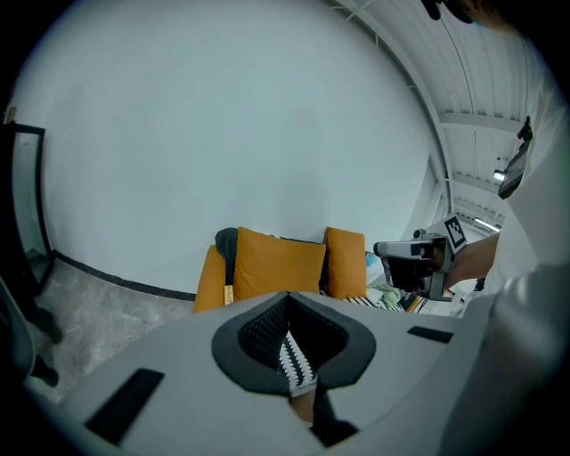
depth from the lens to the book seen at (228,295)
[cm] 44.4
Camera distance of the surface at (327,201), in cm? 83.7
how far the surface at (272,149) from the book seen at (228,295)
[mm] 715
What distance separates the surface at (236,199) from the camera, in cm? 70.4
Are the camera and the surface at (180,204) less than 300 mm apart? No
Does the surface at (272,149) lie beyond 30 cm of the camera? Yes
